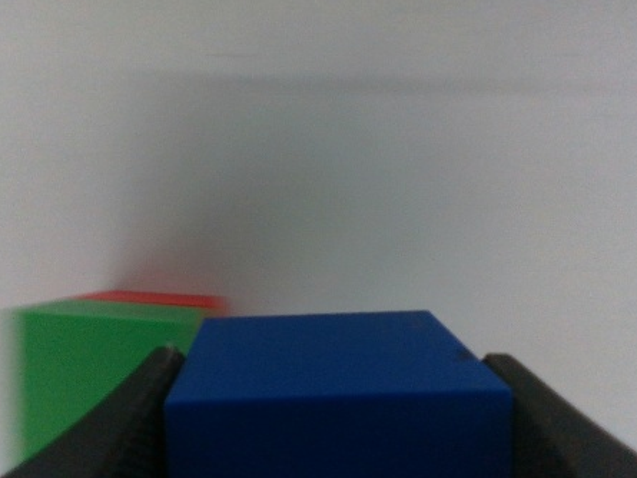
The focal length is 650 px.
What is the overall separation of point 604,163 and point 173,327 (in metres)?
0.217

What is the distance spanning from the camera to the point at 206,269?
27.9cm

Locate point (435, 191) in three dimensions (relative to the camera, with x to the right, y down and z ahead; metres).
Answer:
(0.052, -0.021, 0.293)

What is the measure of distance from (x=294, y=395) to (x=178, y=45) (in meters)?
0.222

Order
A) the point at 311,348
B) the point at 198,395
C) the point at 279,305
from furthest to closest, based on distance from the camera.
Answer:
the point at 279,305
the point at 311,348
the point at 198,395

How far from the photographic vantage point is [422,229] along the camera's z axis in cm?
29.1

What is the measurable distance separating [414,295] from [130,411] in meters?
0.208

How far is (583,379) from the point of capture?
293mm

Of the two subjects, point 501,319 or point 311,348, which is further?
point 501,319

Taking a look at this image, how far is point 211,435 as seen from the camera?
0.101 meters

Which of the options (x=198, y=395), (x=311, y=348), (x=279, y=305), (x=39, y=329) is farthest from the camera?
(x=279, y=305)

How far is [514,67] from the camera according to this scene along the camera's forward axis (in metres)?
0.301

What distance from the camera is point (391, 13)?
0.977 ft

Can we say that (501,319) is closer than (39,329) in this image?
No

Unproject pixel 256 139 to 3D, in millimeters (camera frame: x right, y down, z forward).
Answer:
(-27, -44, 287)

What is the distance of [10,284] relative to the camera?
0.270 meters

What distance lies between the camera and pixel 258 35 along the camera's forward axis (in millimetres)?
291

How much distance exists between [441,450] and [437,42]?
0.233 metres

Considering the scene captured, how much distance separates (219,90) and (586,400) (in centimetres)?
21.1

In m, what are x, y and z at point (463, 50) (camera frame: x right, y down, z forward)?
(0.066, -0.086, 0.300)

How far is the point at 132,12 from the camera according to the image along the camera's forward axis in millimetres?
286

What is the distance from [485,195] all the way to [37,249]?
0.198 meters

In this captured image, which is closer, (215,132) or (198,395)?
(198,395)
